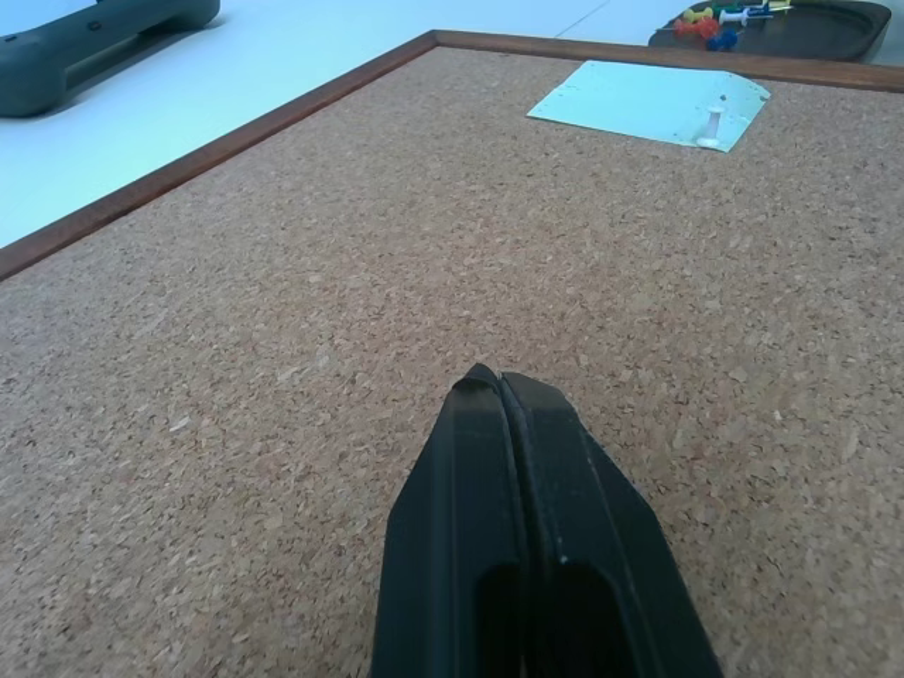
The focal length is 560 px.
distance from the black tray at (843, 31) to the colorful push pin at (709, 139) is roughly 12.6 centimeters
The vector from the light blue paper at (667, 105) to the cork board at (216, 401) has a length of 18.5 centimeters.
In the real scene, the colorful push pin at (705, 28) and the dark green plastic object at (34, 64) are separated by 36.8 centimeters, point to point.
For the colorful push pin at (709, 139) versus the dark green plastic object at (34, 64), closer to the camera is the colorful push pin.
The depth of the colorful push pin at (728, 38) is 24.5 centimeters.
